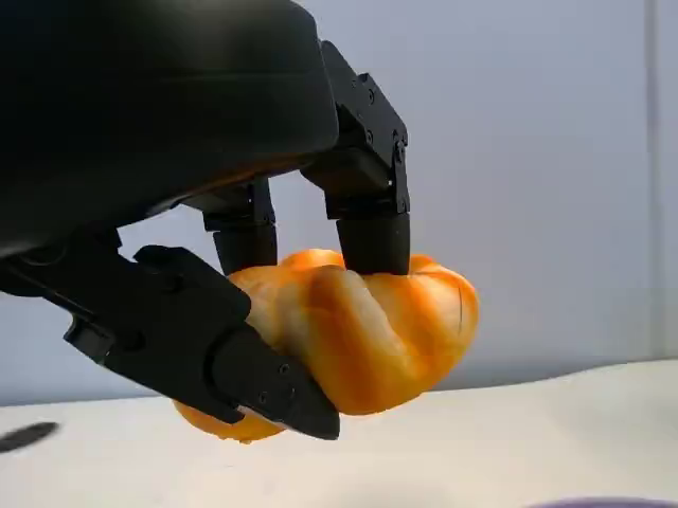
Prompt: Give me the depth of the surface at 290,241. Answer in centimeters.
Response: 42.3

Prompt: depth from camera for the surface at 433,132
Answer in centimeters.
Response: 39.1

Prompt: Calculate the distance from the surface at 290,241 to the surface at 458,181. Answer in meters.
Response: 0.174

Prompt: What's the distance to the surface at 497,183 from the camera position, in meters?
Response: 0.393

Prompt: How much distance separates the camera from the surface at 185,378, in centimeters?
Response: 8.9

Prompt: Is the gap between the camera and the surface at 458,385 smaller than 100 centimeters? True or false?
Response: true

